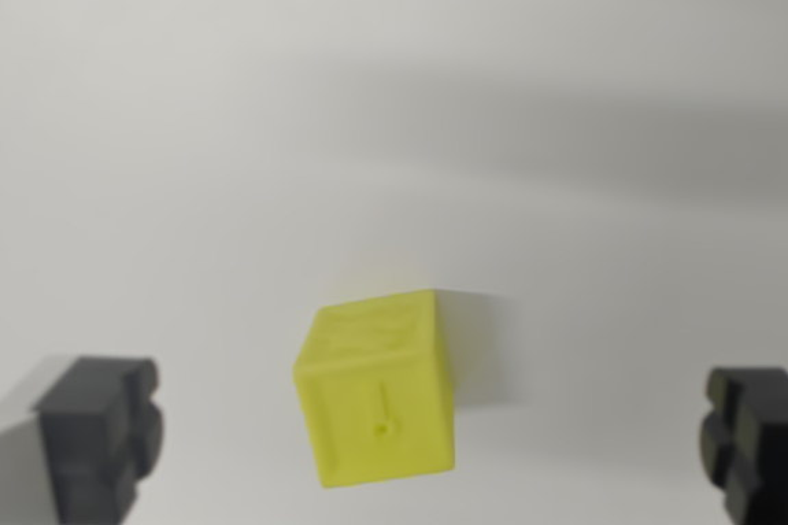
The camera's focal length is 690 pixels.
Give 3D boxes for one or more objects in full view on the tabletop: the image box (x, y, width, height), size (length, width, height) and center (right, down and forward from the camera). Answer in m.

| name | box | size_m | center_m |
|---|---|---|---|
| yellow cube | [293, 291, 162, 196] | [0.057, 0.056, 0.053] | [-0.004, 0.049, 0.299] |

